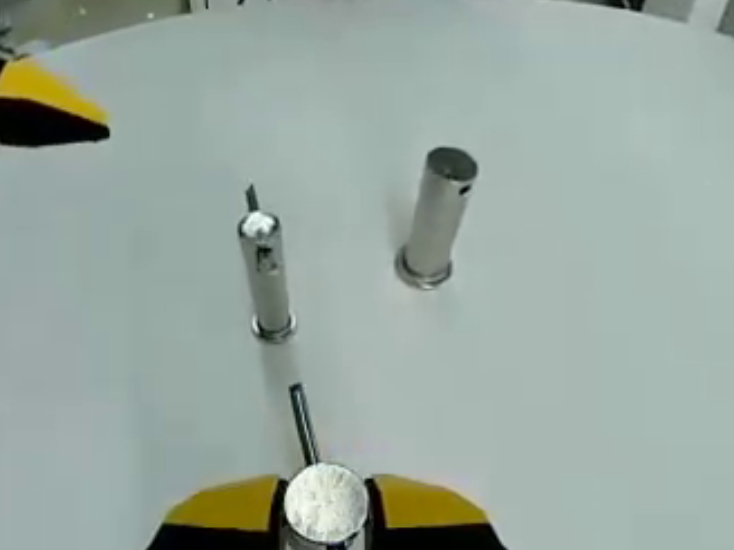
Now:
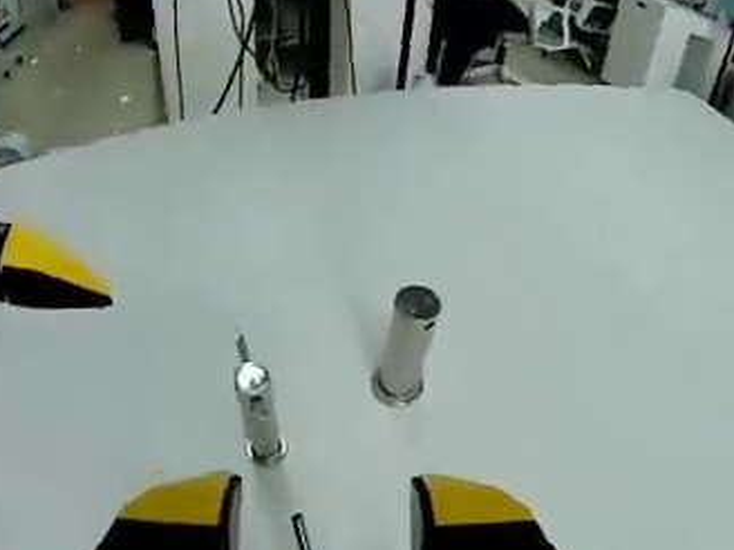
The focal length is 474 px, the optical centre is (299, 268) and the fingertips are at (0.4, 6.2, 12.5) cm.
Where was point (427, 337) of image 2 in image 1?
[460, 206]
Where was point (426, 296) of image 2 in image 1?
[461, 158]
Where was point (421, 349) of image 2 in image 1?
[453, 222]
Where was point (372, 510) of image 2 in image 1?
[387, 398]
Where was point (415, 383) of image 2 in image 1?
[443, 265]
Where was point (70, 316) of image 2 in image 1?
[67, 159]
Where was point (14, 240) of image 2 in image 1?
[9, 73]
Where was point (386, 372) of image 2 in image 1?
[411, 251]
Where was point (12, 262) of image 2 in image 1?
[4, 93]
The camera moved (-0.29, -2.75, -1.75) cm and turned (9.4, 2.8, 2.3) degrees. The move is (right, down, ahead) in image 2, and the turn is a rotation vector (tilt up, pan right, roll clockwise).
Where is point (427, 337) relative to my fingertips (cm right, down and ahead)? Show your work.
Same point in image 1: (460, 206)
Lens distortion: too large to triangulate
Depth: about 19.4 cm
Right of the camera: about 5.4 cm
Down from the camera: about 2.9 cm
From the fingertips = (right, down, depth) - fingertips = (5.4, 2.9, 19.4) - (0.4, 6.2, 12.5) = (5.0, -3.3, 6.9) cm
Would closing now pinch that exact spot? no
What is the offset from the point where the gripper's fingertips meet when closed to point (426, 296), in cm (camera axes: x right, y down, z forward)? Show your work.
Same point in image 1: (461, 158)
Lens distortion: too large to triangulate
Depth: about 19.2 cm
Right of the camera: about 5.3 cm
Down from the camera: about 1.1 cm
From the fingertips = (right, down, depth) - fingertips = (5.3, 1.1, 19.2) - (0.4, 6.2, 12.5) = (4.9, -5.1, 6.7) cm
Would closing now pinch that exact spot? no
